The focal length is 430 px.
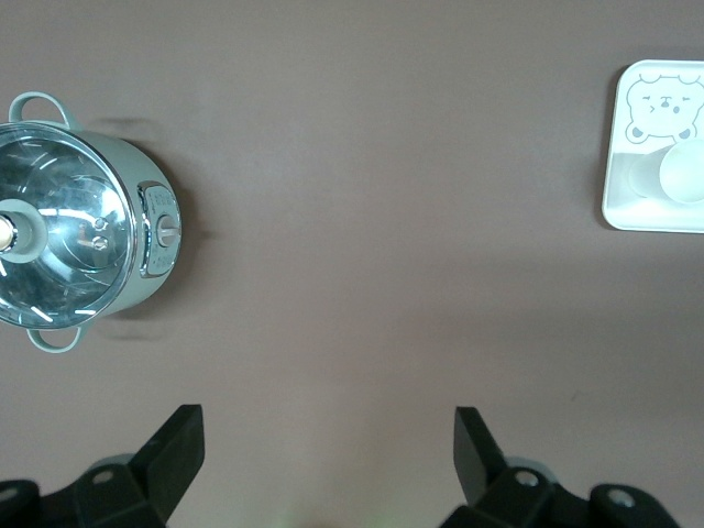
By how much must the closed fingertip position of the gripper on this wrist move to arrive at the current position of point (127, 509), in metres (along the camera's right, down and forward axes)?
(-0.037, -0.013, -0.077)

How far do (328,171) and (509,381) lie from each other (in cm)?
40.8

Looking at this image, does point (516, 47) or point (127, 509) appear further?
point (516, 47)

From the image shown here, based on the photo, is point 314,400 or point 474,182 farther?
point 314,400

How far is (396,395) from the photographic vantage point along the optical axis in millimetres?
645

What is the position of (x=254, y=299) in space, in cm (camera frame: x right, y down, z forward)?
(-14.9, 4.6, 63.2)

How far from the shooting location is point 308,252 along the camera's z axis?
61.8 centimetres

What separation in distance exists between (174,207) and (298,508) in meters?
0.504

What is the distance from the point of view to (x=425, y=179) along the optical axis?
59.6 cm

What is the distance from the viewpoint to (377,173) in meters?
0.597

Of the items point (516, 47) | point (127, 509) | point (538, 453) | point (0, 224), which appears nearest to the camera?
point (127, 509)

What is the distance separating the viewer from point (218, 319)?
2.096 ft

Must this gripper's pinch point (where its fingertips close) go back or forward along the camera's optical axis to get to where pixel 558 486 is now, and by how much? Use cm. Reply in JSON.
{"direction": "back", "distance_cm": 5.8}

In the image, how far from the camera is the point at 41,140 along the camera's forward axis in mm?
483

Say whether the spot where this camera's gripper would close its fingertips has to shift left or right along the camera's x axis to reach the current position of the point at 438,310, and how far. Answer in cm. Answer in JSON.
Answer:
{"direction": "right", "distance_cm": 13.1}

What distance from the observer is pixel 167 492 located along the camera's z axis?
12.4 centimetres

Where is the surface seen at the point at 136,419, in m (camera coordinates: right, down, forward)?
(-0.346, 0.239, 0.669)

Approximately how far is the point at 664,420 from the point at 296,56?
75.2 cm

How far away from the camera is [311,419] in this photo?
657 millimetres

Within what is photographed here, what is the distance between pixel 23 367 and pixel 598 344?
34.64 inches

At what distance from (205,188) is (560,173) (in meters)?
0.500

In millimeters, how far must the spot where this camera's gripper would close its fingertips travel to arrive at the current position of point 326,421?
523

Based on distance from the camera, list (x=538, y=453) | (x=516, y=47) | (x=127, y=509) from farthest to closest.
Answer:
1. (x=538, y=453)
2. (x=516, y=47)
3. (x=127, y=509)

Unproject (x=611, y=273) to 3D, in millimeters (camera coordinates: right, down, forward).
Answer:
(365, 6, 604)

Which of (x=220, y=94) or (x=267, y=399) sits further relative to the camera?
(x=267, y=399)

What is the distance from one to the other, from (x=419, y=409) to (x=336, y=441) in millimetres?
139

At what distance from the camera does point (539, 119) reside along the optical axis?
57.7 cm
